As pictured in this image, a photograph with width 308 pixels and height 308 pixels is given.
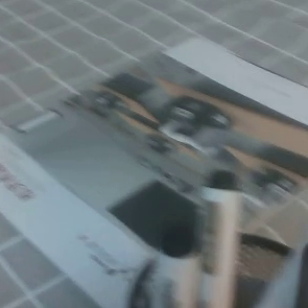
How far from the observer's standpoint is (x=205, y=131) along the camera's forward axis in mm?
523

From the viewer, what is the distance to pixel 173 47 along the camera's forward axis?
24.97 inches

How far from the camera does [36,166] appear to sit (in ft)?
1.594

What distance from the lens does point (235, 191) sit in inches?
10.81

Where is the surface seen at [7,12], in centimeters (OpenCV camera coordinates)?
(-16.2, -15.7, 69.9)

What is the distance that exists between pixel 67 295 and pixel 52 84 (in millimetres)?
251

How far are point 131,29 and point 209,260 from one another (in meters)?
0.439

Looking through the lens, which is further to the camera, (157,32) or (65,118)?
(157,32)

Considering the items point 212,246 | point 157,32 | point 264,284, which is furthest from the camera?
point 157,32

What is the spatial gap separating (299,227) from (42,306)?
0.595 feet

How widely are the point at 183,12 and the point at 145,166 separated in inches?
10.66

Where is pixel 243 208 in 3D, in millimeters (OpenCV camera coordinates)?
(63, 38, 447)

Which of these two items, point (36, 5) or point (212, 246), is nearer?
point (212, 246)

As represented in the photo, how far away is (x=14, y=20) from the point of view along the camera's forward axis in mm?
685

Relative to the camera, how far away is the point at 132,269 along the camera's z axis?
403mm

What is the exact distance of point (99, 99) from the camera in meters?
0.561

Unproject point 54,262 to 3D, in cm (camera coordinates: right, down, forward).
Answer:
(-6.5, 7.1, 40.7)

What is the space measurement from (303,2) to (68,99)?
1.004ft

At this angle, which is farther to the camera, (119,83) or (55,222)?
(119,83)

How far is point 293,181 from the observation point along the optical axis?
47.2cm

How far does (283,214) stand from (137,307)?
0.203 meters

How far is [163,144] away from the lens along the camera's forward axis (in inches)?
20.03

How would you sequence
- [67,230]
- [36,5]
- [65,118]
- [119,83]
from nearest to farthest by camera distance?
[67,230] < [65,118] < [119,83] < [36,5]
